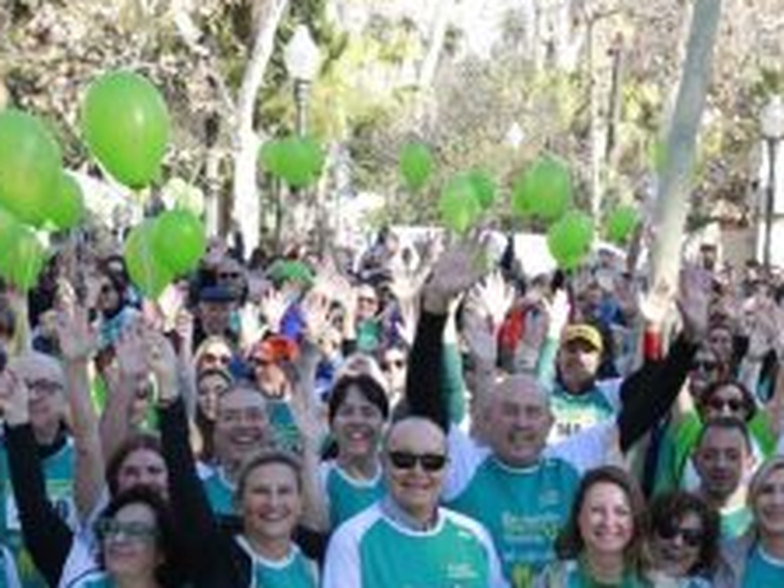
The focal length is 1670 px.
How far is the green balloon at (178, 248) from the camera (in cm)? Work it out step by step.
Edge pixels: (178, 208), (178, 278)
Real span ≈ 29.5 cm
Apparent span = 278 - 208 = 70 px
Depth = focal length × real span / apparent span = 1670 × 29.5 / 70 = 703.8 cm
